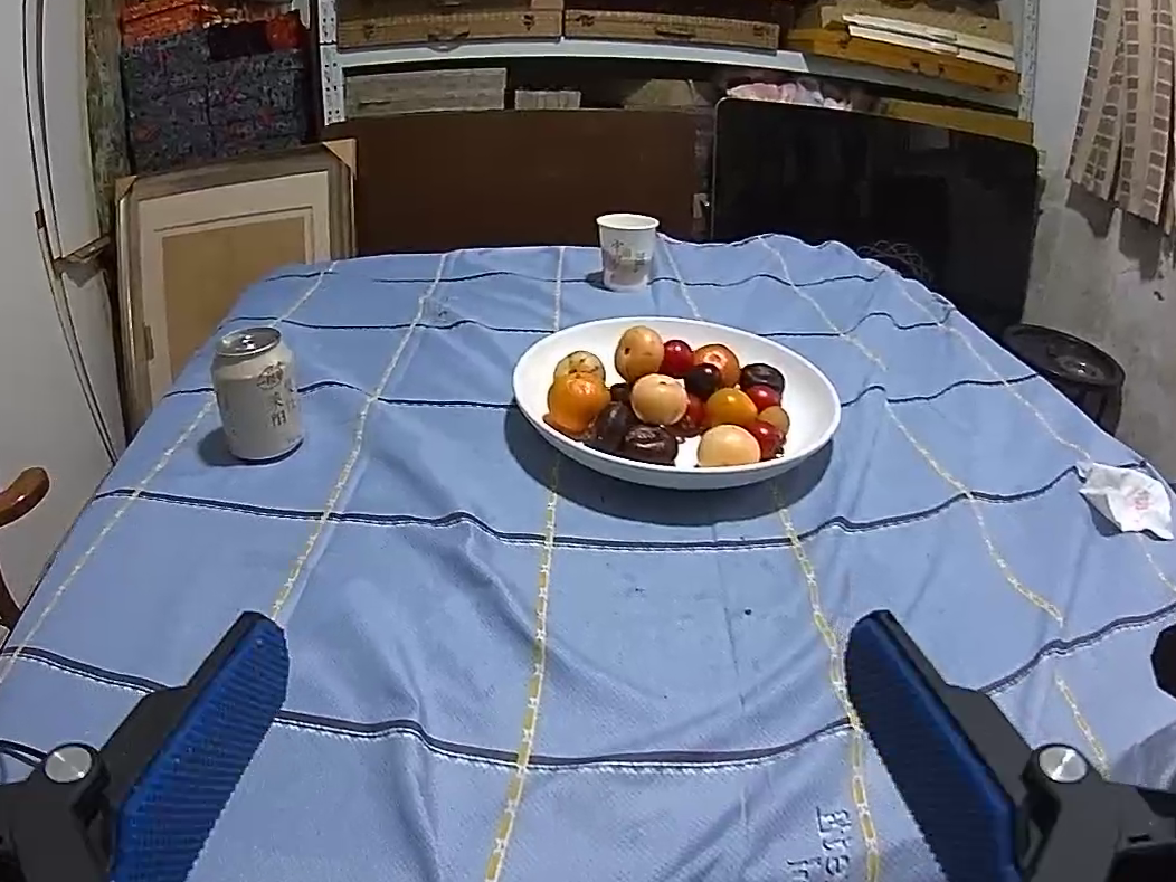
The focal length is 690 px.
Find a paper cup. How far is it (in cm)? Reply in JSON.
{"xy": [629, 252], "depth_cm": 78.7}
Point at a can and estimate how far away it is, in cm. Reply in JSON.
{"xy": [257, 394], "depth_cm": 46.7}
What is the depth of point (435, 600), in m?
0.375
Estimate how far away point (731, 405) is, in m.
0.496
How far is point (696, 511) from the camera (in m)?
0.451
